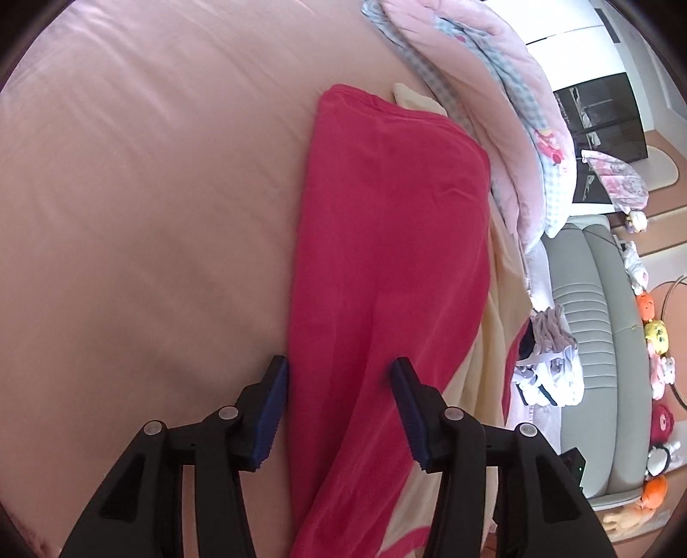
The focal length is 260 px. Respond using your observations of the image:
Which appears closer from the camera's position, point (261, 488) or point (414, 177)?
point (261, 488)

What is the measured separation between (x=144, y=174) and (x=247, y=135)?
0.227 ft

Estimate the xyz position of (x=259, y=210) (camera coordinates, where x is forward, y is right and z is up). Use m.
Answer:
(0.132, -0.044, 0.043)

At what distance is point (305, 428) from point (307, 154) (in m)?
0.167

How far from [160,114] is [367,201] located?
0.140 m

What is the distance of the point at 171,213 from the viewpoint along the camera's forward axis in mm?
98

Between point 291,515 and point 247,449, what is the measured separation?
8.1 centimetres

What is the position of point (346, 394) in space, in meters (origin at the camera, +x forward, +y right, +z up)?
(0.127, 0.002, -0.051)

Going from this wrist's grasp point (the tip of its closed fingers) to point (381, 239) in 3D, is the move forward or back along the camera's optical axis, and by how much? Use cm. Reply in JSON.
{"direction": "forward", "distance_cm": 2.8}

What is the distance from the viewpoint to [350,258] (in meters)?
0.147

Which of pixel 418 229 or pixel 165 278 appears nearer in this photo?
pixel 165 278

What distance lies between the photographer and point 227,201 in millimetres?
119

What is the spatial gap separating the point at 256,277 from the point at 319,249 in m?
0.038

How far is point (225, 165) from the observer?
4.75 inches

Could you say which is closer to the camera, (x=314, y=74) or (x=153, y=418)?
(x=153, y=418)

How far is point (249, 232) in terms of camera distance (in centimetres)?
12.6

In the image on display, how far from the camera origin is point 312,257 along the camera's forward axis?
13.9 cm

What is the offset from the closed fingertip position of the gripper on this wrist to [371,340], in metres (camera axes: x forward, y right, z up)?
(0.007, 0.015, 0.010)

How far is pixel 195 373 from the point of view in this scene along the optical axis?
0.310 feet

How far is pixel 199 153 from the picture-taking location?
0.111 m

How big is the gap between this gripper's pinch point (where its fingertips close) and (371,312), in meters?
0.031

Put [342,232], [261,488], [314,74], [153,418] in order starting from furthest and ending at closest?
[314,74]
[342,232]
[261,488]
[153,418]

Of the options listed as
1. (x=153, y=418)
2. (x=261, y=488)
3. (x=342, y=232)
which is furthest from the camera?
(x=342, y=232)

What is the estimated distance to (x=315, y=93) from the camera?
188mm

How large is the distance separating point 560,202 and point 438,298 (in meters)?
0.790

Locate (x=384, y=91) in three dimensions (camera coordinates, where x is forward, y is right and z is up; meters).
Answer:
(0.295, 0.058, 0.285)

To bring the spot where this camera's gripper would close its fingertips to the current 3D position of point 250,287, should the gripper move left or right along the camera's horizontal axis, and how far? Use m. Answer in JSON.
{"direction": "left", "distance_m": 0.043}
